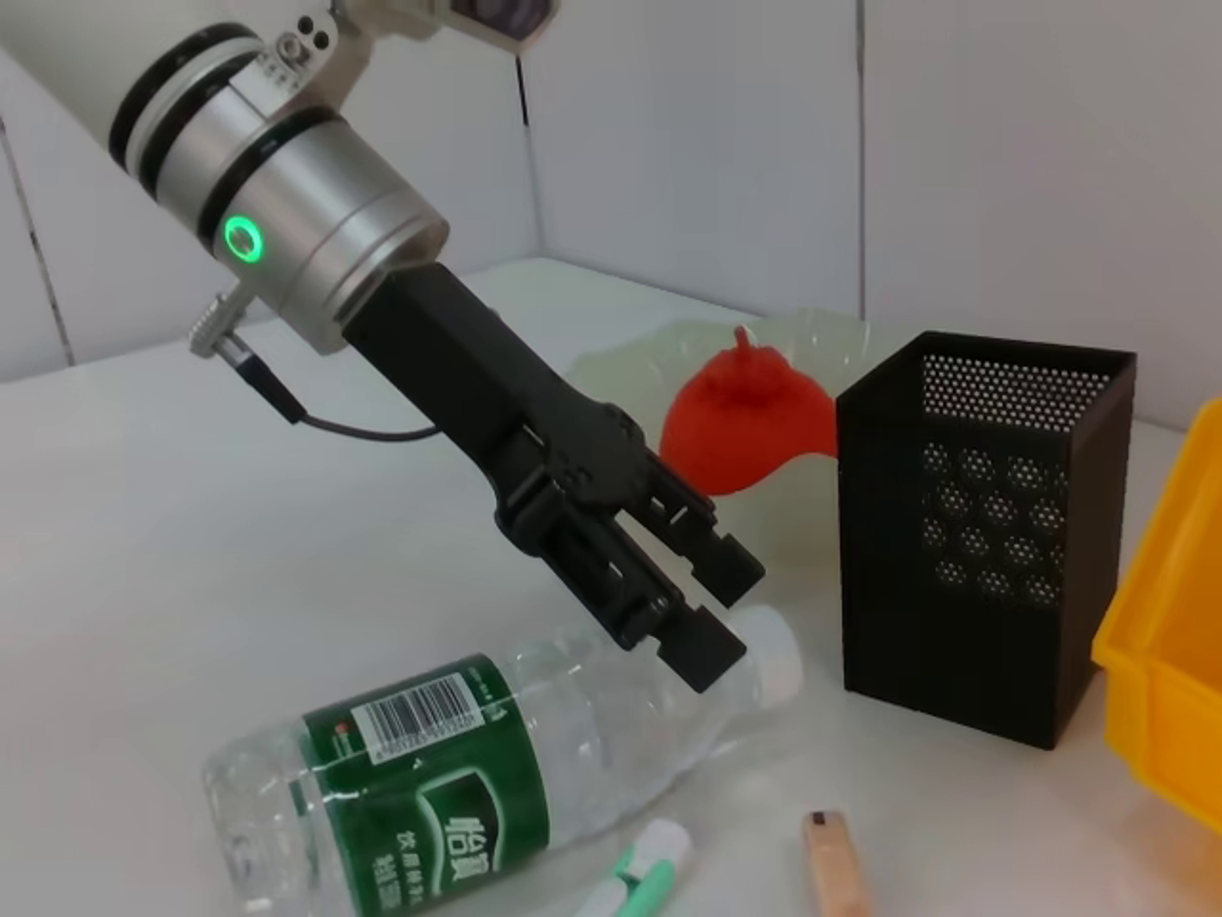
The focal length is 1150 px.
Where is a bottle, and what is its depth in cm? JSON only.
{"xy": [384, 803], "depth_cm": 30.2}
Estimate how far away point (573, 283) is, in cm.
95.2
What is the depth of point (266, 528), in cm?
57.1
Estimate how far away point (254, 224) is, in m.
0.315
